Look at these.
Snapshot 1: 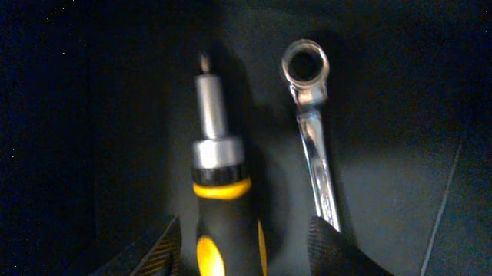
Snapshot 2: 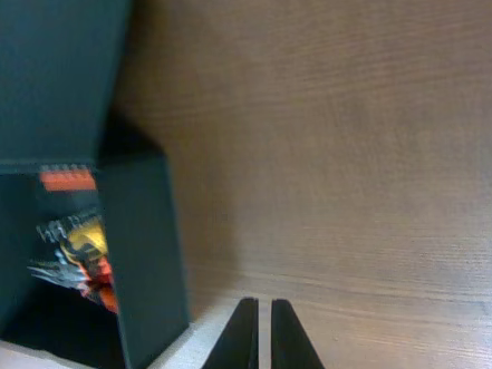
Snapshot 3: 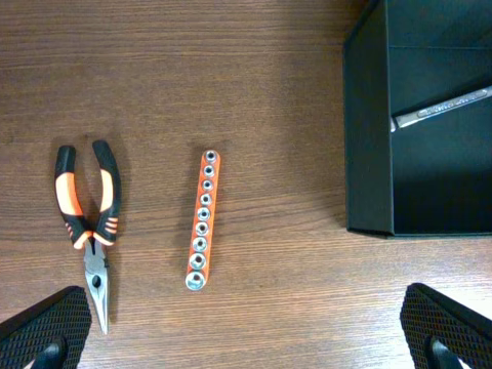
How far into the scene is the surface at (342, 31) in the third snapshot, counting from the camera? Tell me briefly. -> Somewhere near 32.3 centimeters.
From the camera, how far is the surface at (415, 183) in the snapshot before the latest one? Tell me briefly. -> Around 24.6 centimeters.
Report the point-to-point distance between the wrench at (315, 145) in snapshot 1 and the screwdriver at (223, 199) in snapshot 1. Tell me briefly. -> Estimated: 4.8 centimeters.
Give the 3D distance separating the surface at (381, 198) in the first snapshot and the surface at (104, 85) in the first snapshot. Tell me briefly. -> approx 14.5 centimeters
